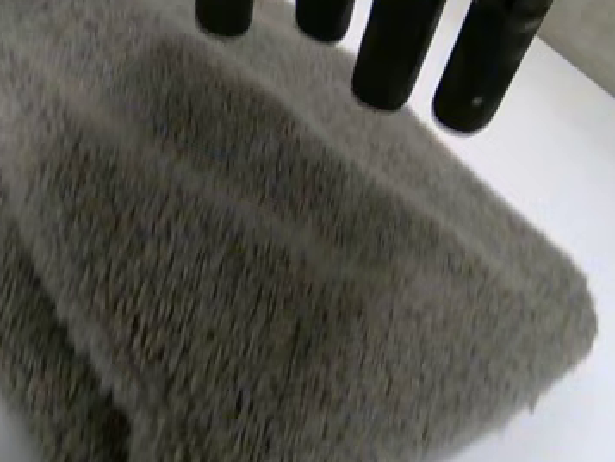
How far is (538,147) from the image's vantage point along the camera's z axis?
18.99 inches

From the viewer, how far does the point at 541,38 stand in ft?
2.216

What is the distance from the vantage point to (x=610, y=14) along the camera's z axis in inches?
25.27

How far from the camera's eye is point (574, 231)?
0.416 metres

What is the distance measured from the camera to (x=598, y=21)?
0.649 m

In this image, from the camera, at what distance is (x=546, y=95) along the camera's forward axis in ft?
1.865

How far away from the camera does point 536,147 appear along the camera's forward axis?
0.481 m

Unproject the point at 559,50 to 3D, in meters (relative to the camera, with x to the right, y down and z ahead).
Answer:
(0.235, -0.170, 0.672)

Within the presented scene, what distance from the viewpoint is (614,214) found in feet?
1.514

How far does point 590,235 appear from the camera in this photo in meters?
0.421
